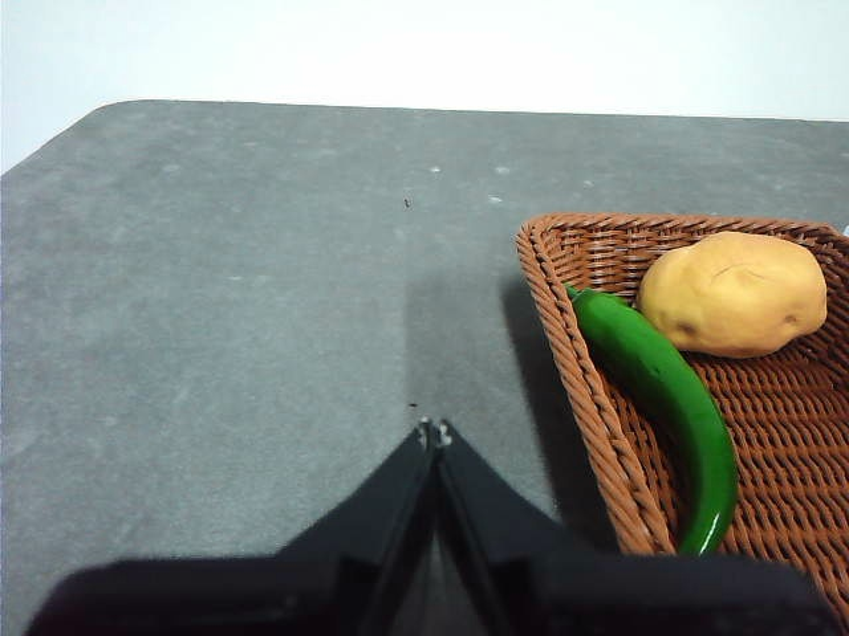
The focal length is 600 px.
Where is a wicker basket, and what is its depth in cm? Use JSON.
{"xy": [783, 400], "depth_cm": 30.0}
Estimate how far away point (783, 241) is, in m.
0.311
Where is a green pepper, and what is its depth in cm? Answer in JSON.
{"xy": [634, 354], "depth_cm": 28.5}
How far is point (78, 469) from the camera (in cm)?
25.9
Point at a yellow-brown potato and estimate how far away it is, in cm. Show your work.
Position in the image: (735, 294)
Edges: (731, 232), (731, 357)
Size in the image = 357 - 232 = 125 px
Actual size ≈ 6.4 cm
Distance from the camera = focal length * actual size / size in the image = 600 * 6.4 / 125 = 30.7 cm
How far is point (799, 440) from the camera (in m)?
0.277
